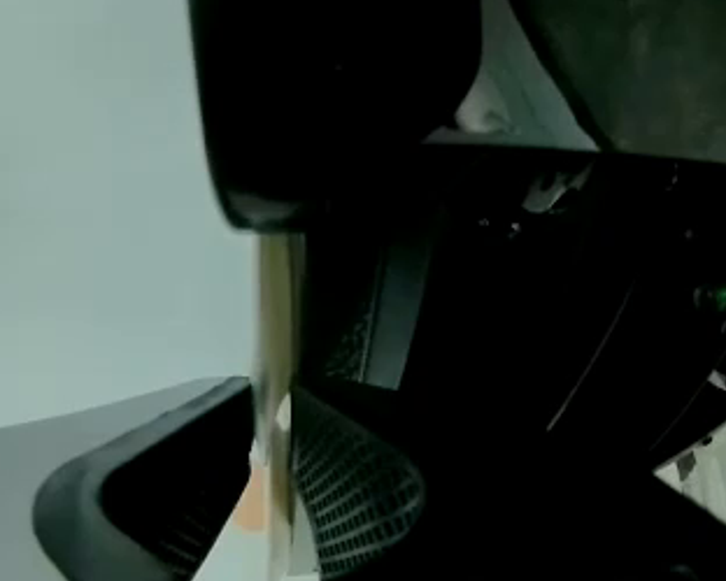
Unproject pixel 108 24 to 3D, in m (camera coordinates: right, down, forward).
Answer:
(-0.447, -0.470, 0.403)

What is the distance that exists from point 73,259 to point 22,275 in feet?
0.508

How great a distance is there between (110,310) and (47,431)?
0.945 ft

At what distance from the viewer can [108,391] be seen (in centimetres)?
60.0

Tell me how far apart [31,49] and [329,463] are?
0.839 m

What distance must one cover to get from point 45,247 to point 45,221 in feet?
0.293

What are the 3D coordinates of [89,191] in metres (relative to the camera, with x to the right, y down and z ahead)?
(-0.690, -0.226, 0.696)

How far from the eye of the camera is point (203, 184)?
0.769 metres

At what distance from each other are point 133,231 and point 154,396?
1.330 feet

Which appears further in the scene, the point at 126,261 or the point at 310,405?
the point at 126,261

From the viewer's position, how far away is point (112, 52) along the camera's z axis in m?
0.449

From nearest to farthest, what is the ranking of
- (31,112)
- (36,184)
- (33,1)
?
1. (33,1)
2. (31,112)
3. (36,184)

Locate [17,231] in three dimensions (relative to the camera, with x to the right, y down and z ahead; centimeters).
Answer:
(-92.8, -11.2, 66.3)

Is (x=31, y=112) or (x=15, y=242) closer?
(x=31, y=112)

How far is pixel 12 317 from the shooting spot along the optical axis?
1.939 feet

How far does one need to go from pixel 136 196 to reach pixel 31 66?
0.400 m

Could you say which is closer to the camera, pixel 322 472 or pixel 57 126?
pixel 322 472

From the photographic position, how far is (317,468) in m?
0.105

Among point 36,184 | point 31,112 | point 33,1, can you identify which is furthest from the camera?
point 36,184

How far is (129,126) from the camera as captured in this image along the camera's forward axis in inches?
23.26

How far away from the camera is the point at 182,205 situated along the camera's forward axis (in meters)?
0.781

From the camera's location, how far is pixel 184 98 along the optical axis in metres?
0.580

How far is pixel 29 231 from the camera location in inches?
26.45
